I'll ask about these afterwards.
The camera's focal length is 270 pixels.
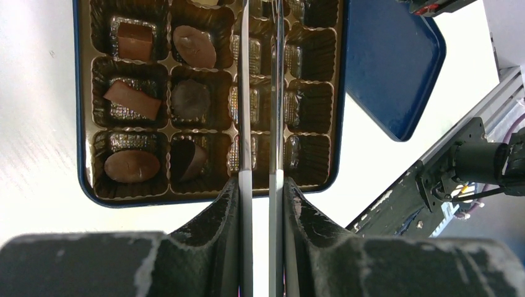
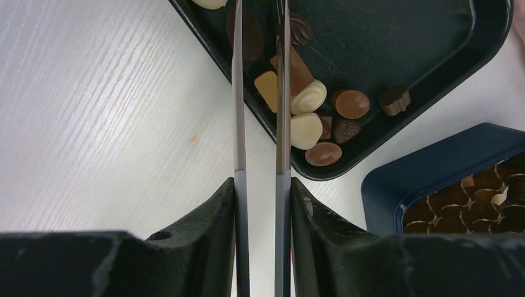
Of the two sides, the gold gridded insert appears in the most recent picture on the right.
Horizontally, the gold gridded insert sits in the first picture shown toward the left.
